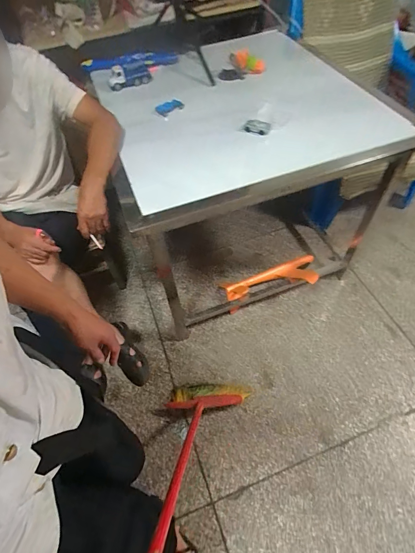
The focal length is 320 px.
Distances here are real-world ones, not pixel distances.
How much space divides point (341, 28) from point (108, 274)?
58.93 inches

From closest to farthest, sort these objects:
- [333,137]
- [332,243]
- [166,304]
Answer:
[333,137]
[166,304]
[332,243]

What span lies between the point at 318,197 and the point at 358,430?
3.278 ft

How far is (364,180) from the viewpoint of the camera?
4.450 ft

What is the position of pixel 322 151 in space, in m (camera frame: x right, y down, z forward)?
(0.444, -0.484, 1.245)

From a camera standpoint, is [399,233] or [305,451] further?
[399,233]

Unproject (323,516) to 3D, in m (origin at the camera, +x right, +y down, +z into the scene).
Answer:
(0.345, 0.714, 0.955)

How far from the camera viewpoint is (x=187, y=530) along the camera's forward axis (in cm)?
94.0

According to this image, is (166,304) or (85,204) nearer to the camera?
(85,204)

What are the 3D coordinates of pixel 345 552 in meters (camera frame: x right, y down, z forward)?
(0.390, 0.782, 0.908)

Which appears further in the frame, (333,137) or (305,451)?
(333,137)

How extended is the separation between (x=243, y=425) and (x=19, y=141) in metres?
1.126

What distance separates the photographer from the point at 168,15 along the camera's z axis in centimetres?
115.2

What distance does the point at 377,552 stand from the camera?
0.904m

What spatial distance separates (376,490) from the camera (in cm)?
98.4

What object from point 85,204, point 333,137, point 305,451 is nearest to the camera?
point 85,204

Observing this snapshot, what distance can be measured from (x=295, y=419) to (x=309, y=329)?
1.165ft

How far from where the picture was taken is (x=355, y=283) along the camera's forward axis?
1405 millimetres

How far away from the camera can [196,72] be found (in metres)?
1.088

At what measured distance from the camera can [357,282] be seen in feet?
4.635

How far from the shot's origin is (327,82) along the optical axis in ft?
3.227

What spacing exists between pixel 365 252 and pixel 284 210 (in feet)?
1.410

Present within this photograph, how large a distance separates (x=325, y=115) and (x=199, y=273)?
778 millimetres
